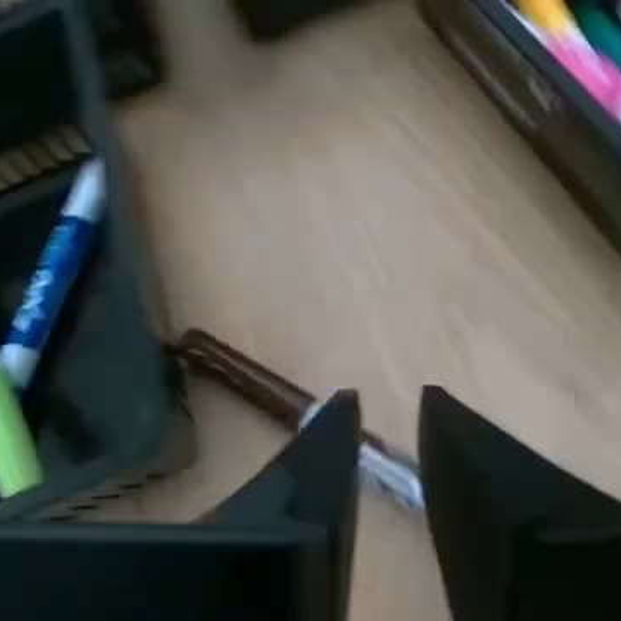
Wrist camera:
Along the approach axis only, how far from the fingertips to the blue marker at <16, 345>? [cm] Digits only.
6.4
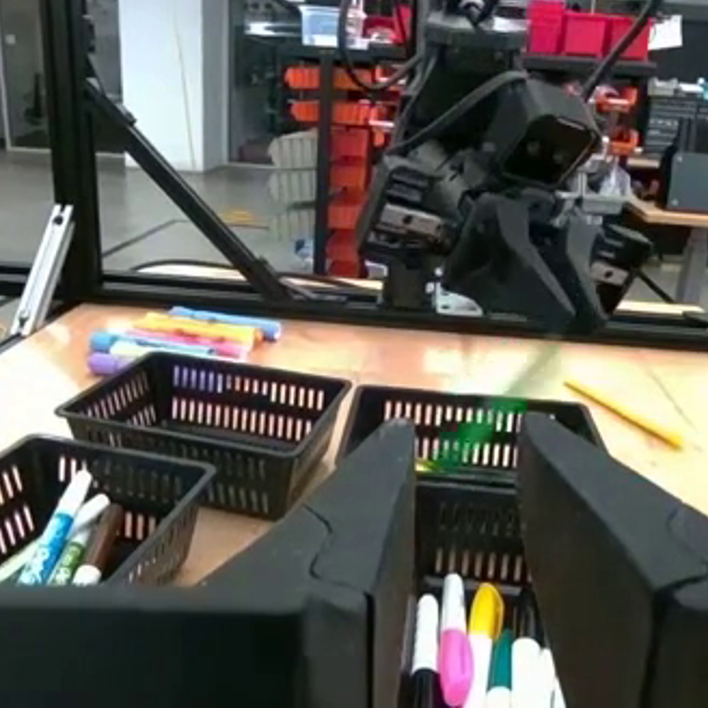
Along the approach axis only, how far from the fingertips to the green marker at <475, 432>? [cm] Digits only.
31.8
